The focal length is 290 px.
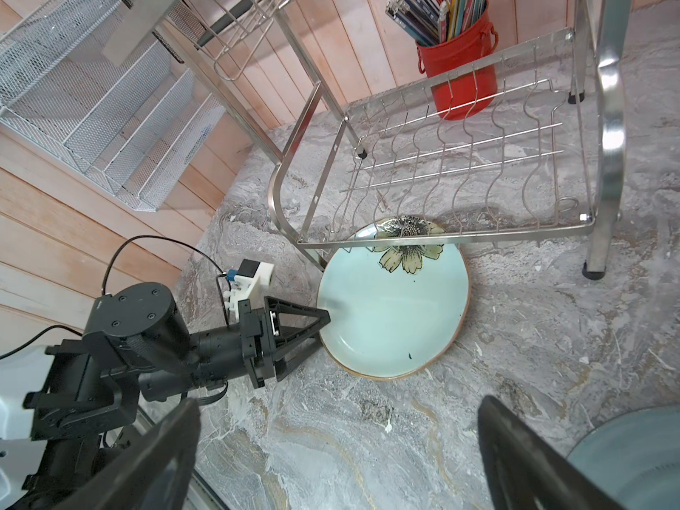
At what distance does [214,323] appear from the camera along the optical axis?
532mm

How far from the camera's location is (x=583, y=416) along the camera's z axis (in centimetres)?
22.6

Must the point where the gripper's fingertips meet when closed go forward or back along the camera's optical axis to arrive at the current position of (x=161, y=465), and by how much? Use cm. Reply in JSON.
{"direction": "back", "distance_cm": 2.9}

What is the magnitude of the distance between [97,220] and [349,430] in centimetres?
68.5

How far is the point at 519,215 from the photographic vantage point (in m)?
0.33

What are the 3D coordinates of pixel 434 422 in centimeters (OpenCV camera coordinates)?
(9.0, 14.9, 27.4)

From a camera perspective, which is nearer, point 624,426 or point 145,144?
point 624,426

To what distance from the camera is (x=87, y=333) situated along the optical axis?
0.23 m

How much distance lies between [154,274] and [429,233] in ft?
2.29

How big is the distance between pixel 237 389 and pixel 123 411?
0.17m

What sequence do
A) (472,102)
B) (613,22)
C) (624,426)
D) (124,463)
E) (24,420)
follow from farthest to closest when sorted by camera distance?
1. (472,102)
2. (24,420)
3. (624,426)
4. (613,22)
5. (124,463)

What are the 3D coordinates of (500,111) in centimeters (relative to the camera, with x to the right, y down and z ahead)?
(23.4, -19.7, 41.4)

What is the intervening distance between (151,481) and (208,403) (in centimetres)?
39.2

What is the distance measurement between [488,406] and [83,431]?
34.9 cm

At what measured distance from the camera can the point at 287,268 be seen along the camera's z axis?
499 millimetres

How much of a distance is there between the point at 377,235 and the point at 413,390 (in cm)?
19.2

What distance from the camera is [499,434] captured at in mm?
82

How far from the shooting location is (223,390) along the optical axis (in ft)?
1.29

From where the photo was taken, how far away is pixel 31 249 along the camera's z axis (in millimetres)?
555

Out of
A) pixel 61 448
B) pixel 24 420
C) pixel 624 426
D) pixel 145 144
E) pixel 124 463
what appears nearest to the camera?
pixel 124 463

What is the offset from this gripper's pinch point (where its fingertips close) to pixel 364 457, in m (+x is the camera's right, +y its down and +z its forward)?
(0.026, 0.142, 0.195)

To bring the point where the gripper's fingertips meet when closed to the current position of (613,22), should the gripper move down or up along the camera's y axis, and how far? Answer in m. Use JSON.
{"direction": "up", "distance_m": 0.180}

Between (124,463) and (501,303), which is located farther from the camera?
(501,303)

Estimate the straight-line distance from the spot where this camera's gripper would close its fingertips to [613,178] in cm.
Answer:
22.5

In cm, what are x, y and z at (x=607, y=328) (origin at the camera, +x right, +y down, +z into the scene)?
(22.6, 5.8, 24.2)

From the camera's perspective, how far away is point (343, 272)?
406mm
